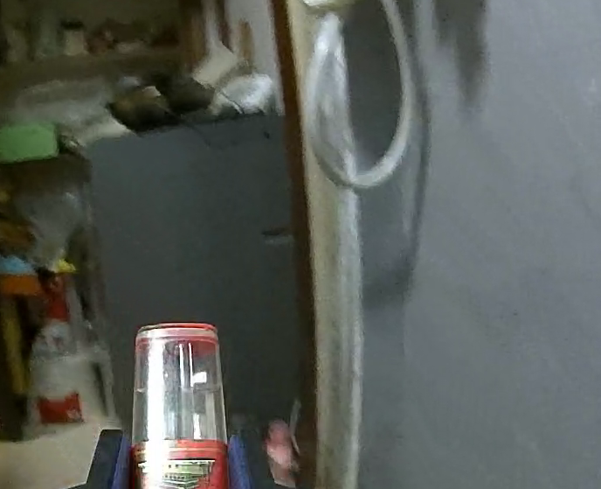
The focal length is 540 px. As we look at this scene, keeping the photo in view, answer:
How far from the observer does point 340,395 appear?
90.1 cm

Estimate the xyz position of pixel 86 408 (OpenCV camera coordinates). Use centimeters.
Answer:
(-68.0, 52.8, 157.8)

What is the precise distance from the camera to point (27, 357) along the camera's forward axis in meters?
1.557

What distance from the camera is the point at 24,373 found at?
1533 mm

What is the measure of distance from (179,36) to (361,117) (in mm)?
1396

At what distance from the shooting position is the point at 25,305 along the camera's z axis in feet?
5.130

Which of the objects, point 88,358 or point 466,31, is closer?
point 466,31

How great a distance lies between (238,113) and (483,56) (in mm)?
659

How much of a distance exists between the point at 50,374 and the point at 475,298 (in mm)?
1353

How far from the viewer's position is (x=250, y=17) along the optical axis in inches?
62.73

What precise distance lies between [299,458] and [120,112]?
0.979m

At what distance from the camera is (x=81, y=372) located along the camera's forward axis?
1582 millimetres

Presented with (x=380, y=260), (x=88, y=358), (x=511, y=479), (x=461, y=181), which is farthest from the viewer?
(x=88, y=358)

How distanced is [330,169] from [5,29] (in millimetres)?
1663

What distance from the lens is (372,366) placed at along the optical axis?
0.899 meters

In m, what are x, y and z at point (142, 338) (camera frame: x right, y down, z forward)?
(-0.041, 0.025, 0.135)

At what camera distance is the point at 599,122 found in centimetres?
49.0

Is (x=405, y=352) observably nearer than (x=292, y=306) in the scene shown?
Yes

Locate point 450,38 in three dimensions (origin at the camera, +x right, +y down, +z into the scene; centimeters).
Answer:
(22.2, -28.9, 70.1)

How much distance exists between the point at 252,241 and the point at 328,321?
1.247 feet

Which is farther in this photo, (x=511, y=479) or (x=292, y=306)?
(x=292, y=306)

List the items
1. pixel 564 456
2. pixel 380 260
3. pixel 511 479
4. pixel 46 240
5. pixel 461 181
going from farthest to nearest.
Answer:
pixel 46 240
pixel 380 260
pixel 461 181
pixel 511 479
pixel 564 456

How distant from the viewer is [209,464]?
10.8cm
